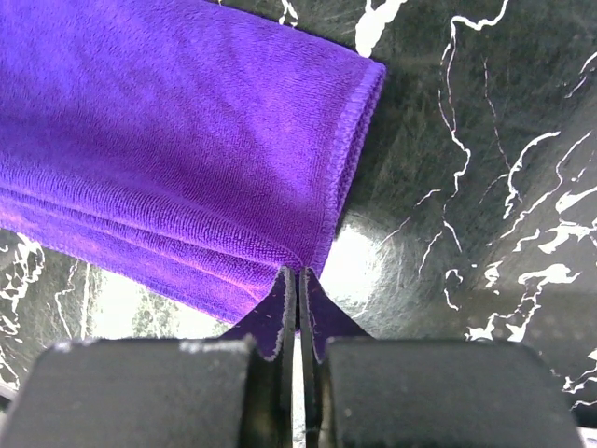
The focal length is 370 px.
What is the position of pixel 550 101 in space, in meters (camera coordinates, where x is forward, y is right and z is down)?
(0.144, 0.099, -0.050)

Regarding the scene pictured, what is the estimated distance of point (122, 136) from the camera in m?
0.19

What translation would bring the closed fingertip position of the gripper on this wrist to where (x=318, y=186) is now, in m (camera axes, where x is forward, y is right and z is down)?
(0.018, 0.009, -0.038)

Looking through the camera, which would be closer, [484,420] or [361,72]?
[484,420]

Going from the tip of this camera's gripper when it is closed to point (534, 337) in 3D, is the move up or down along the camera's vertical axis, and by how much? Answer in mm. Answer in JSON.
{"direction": "down", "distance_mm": 35}

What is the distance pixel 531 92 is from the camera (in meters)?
0.14

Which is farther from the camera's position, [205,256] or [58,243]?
[58,243]

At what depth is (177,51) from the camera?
17.0 cm

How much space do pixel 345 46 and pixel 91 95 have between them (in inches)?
5.27

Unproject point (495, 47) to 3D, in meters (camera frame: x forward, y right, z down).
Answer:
(0.142, 0.076, -0.071)

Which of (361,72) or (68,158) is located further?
(68,158)

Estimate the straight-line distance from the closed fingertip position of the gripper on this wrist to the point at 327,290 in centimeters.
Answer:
5.7

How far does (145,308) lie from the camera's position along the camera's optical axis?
24.4 centimetres

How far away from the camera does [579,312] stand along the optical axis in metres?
0.17

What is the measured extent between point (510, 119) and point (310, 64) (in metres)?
0.09

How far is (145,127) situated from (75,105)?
0.04 m

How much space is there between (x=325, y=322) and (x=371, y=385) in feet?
0.19

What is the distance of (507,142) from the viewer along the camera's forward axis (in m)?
0.15

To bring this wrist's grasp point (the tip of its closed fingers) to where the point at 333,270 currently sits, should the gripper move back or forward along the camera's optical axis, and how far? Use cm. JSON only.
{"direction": "forward", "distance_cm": 4.7}

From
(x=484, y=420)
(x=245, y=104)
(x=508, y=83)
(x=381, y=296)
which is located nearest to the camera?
(x=484, y=420)

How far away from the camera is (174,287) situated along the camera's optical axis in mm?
201

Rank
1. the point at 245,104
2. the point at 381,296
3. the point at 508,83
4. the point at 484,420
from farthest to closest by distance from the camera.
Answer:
the point at 381,296 > the point at 245,104 > the point at 508,83 > the point at 484,420

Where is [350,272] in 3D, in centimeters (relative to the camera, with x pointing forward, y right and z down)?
(19.4, 2.5, 2.3)

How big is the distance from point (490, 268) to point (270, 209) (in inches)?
4.27

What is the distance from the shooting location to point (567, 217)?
0.514ft

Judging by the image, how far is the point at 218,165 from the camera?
7.09 inches

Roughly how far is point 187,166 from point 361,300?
4.50 inches
